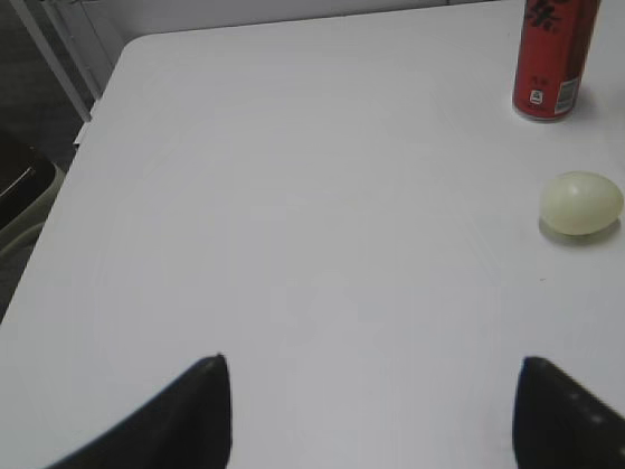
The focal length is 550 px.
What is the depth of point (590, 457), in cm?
8.5
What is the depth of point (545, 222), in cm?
41.3
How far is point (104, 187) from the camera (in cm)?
47.6
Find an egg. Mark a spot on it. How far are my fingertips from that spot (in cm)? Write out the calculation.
Where the fingertips would meet: at (371, 401), depth ≈ 12.0 cm
Egg: at (583, 202), depth ≈ 38.3 cm
Forward = object depth − fingertip depth = 38.3 − 12.0 = 26.3 cm
Right of the fingertips ≈ 15.2 cm
Down from the fingertips ≈ -6.8 cm
Straight-line distance = √(forward² + right² + down²) = √(26.3² + 15.2² + (-6.8)²) = 31.1 cm
